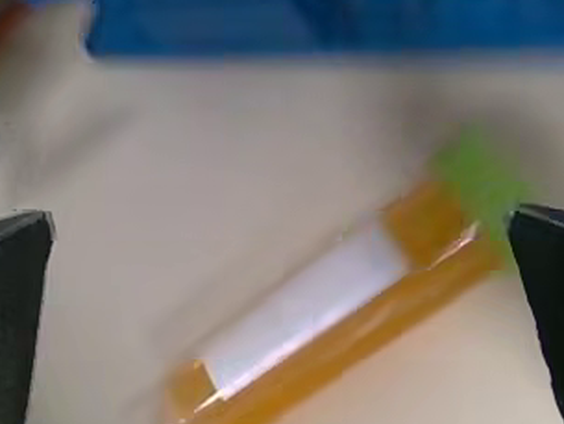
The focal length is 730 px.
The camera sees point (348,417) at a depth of 18.9 centimetres.
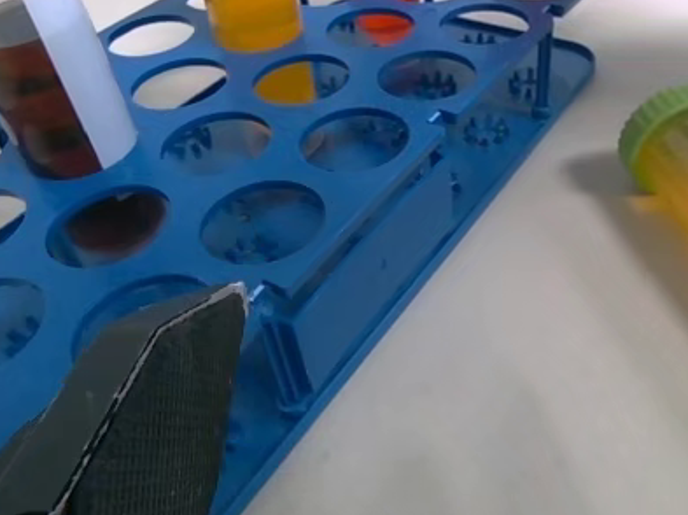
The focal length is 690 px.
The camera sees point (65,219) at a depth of 17.2 centimetres.
